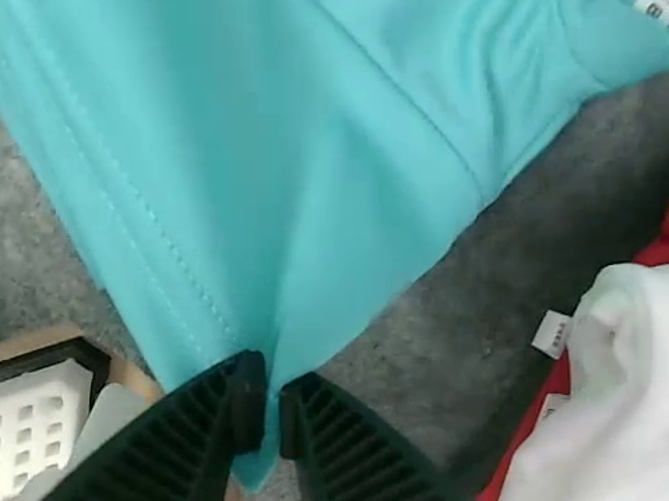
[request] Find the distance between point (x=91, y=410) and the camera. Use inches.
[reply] Approximately 8.3 in.
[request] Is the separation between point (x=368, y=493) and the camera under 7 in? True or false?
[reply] True.
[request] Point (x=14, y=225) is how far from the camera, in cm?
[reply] I'd say 19.3 cm.
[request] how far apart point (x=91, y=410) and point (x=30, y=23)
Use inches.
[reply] That's roughly 4.9 in.
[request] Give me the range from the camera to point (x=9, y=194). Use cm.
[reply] It's about 19.0 cm away.
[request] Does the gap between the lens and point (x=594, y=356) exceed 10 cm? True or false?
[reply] True.
